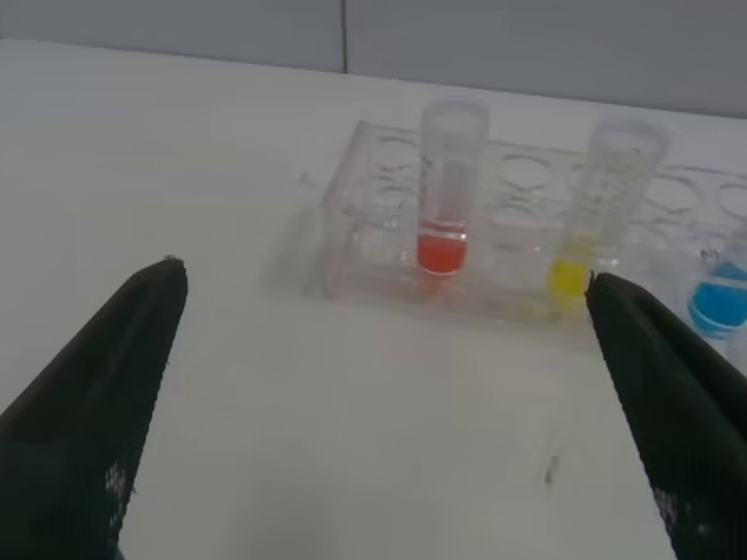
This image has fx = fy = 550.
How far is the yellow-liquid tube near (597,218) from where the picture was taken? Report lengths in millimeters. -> 256 mm
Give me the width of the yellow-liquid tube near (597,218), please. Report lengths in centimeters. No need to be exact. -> 3 cm
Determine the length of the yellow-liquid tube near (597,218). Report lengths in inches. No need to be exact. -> 4 in
